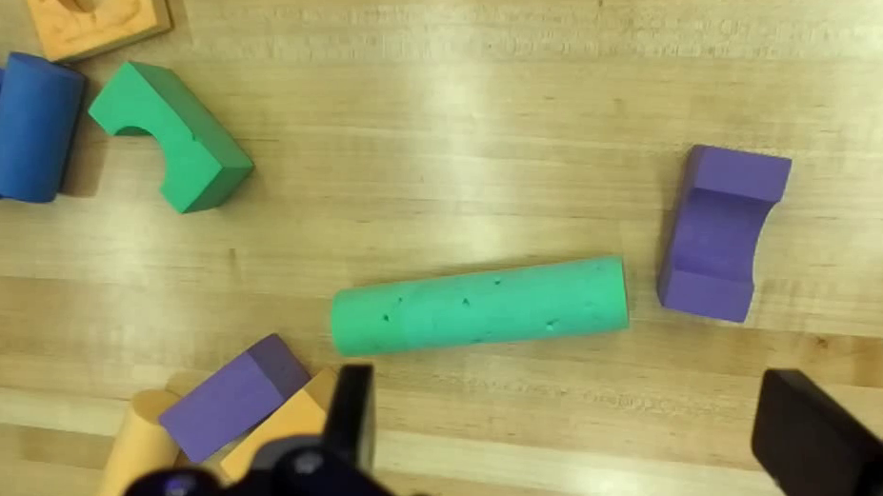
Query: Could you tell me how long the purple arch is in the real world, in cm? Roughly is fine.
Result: 8
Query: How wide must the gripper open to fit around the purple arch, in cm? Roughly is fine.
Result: 4
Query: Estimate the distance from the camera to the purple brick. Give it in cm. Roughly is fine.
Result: 40
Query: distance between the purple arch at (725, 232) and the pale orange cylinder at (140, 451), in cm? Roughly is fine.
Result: 35
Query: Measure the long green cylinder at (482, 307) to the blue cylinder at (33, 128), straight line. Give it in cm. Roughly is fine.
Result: 27
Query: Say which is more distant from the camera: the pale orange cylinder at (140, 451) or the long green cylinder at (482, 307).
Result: pale orange cylinder
